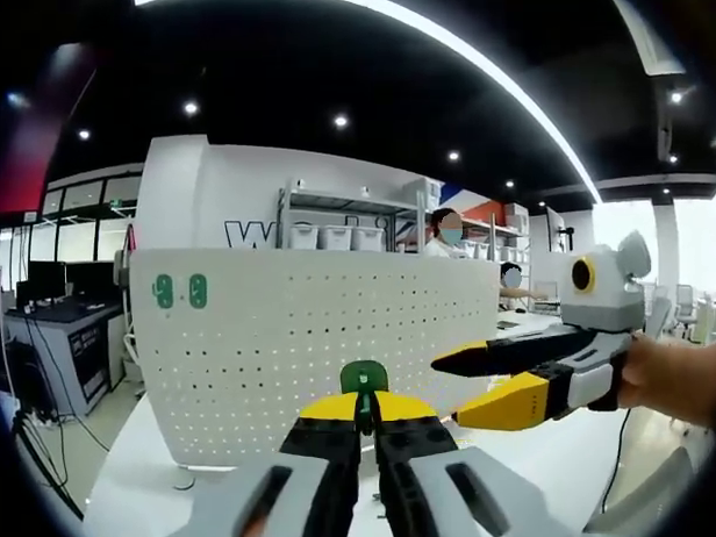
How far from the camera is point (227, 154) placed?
2362mm

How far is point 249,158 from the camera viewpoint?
8.137ft

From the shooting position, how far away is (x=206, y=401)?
26.8cm

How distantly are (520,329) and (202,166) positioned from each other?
3208 millimetres

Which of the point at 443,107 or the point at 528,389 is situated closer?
the point at 528,389

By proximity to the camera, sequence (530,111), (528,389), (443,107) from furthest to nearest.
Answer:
1. (443,107)
2. (530,111)
3. (528,389)

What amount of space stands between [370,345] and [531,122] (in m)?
3.397

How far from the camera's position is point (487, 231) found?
11.944 ft

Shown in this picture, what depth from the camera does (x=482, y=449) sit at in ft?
1.098

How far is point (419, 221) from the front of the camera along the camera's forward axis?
262.8 cm

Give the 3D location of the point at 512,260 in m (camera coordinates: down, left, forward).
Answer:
(-0.150, -2.620, 3.597)

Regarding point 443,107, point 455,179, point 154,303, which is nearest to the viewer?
point 154,303

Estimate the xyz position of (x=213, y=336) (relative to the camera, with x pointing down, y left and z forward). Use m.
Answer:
(0.089, 0.195, 0.280)

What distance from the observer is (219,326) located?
0.930ft

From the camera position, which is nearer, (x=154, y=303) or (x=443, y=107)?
(x=154, y=303)

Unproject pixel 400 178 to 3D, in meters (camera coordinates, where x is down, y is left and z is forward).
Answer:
(-1.312, -0.610, 3.368)

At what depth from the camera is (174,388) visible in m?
0.249

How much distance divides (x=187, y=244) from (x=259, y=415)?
2.315 meters

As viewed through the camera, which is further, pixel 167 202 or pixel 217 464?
pixel 167 202

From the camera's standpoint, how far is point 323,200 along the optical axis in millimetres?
2440

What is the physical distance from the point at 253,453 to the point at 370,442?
0.709 feet

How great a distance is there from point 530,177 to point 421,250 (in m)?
2.907

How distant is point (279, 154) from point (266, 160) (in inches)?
7.22
